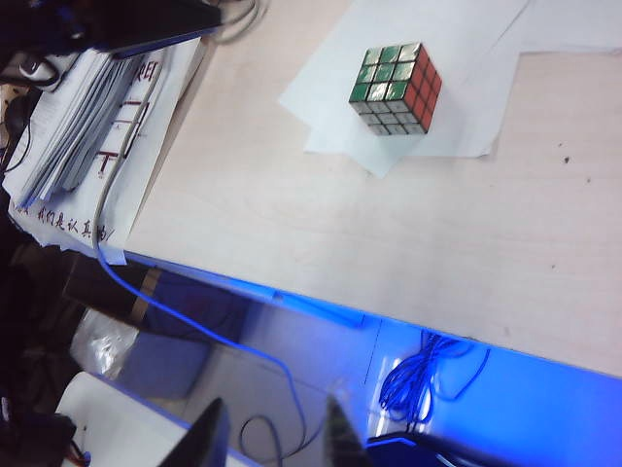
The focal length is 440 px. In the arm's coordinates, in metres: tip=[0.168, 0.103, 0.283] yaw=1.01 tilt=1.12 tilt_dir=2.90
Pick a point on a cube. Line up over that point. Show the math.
Cube: pixel (394, 96)
Where the gripper would land: (520, 446)
Gap right in the picture ~ -0.041 m
Gap up in the picture ~ 0.268 m
Picture right, in the arm's axes = (cos(yaw), sin(yaw)) = (cos(1.01), sin(1.01)) = (0.532, 0.847)
Picture up, in the arm's axes = (-sin(yaw), cos(yaw)) = (-0.847, 0.532)
Move = gap right * picture right + gap up * picture up = -0.041 * (0.532, 0.847) + 0.268 * (-0.847, 0.532) = (-0.249, 0.108) m
New position = tip + move = (0.168, 0.103) + (-0.249, 0.108) = (-0.081, 0.211) m
Length of the move = sqrt((-0.249)**2 + 0.108**2) = 0.271 m
Lined up before moving (within 0.02 m)? 0.271 >= 0.02, so no
